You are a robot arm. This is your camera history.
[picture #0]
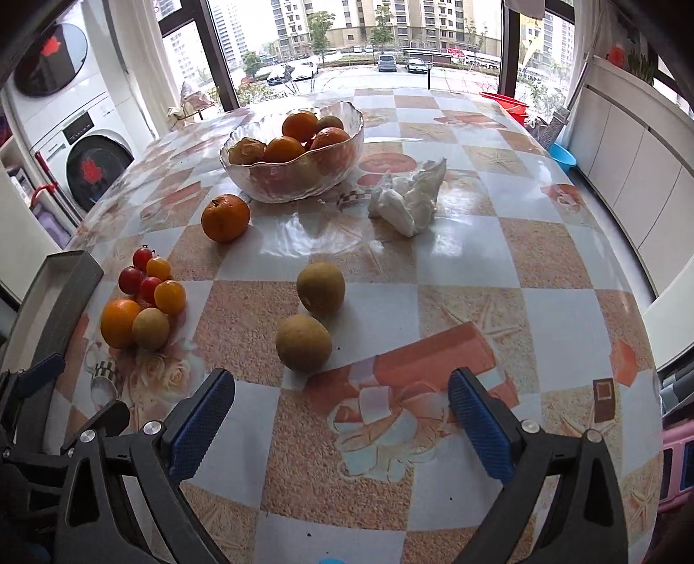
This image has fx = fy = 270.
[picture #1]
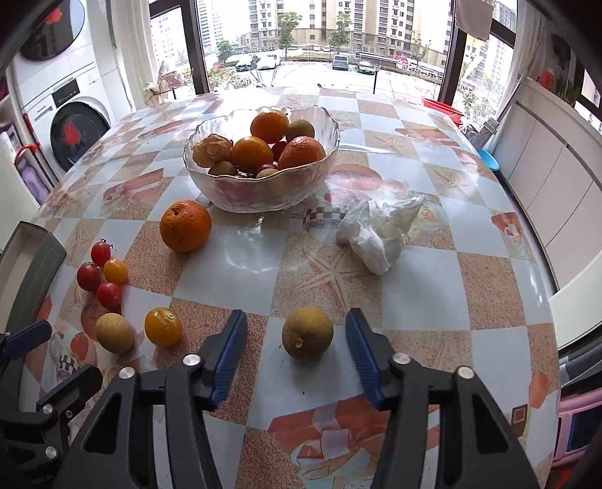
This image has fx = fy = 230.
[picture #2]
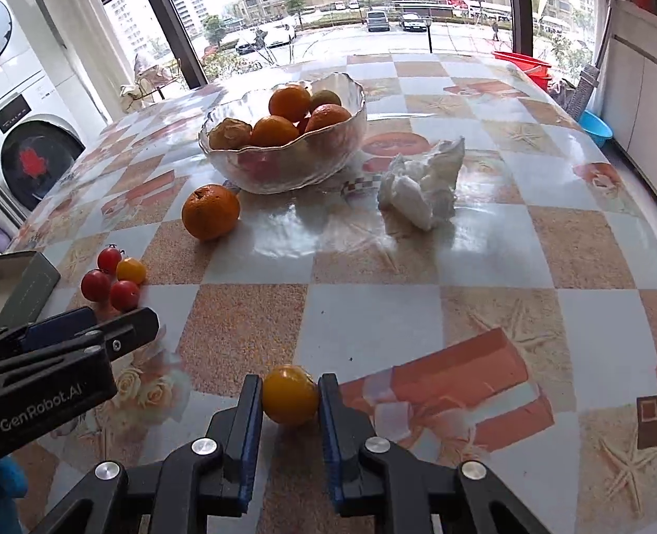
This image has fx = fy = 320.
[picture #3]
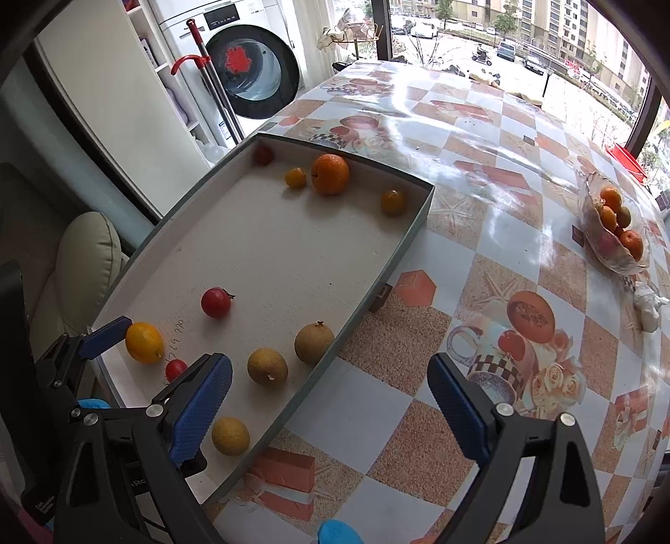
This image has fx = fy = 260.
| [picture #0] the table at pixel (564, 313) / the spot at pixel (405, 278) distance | 0.104 m |
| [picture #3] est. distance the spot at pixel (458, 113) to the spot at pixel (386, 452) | 0.417 m |
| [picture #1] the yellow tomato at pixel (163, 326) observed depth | 0.105 m |
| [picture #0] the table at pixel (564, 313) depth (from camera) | 0.118 m |
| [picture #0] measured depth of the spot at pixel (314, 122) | 0.208 m |
